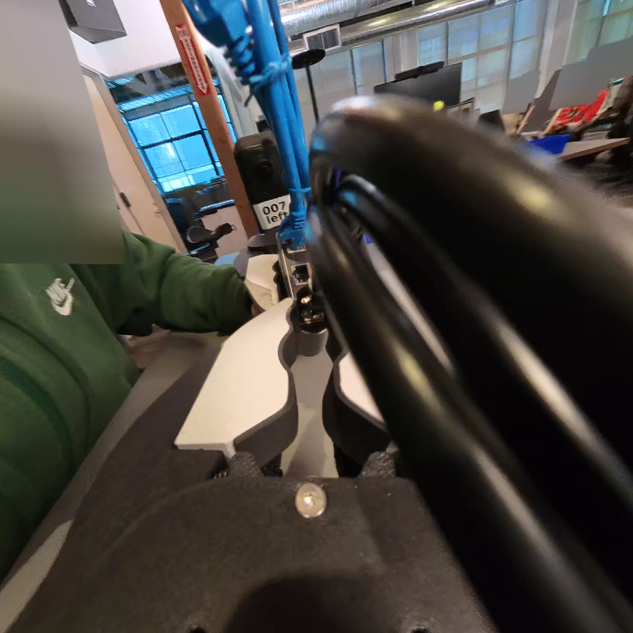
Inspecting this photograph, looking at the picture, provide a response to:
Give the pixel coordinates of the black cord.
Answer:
[468, 310]

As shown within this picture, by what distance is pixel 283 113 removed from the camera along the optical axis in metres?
0.100

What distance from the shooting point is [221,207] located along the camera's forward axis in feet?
11.985

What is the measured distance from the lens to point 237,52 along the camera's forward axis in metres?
0.086

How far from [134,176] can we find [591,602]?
14.175 feet

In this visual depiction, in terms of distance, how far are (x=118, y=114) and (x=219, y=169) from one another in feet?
5.952

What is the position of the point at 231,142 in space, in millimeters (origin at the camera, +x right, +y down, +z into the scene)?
(-833, -1710, 2607)

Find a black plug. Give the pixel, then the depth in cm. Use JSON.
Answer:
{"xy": [310, 313], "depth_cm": 13.9}

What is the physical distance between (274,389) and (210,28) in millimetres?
112

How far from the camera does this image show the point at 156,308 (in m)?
0.397

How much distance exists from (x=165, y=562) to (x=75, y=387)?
25.6 centimetres

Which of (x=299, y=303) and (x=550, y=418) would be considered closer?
(x=550, y=418)

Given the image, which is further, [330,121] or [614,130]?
[614,130]

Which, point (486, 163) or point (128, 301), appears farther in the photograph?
point (128, 301)

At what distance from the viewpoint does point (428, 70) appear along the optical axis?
450.2 centimetres

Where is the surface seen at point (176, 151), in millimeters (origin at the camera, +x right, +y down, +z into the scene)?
(-2492, -2937, 4717)

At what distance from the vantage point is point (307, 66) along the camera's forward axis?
2.787 meters

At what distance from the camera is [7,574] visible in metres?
0.179

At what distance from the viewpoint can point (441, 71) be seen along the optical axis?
4.561 metres
